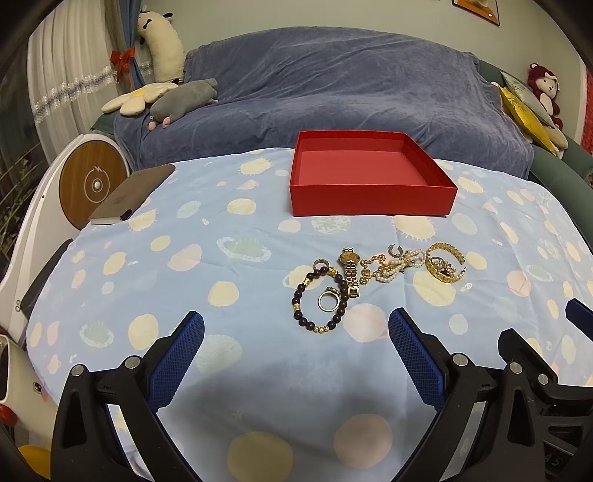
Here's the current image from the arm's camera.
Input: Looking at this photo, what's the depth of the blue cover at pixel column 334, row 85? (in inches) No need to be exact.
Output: 38 in.
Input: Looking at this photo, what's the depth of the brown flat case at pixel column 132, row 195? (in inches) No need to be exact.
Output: 16 in.
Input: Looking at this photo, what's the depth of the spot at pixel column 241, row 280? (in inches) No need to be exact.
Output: 10 in.
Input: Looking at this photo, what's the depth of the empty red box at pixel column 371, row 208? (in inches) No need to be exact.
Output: 12 in.
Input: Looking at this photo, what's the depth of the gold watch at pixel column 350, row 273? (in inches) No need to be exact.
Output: 9 in.
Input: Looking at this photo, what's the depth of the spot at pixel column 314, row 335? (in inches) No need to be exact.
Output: 8 in.
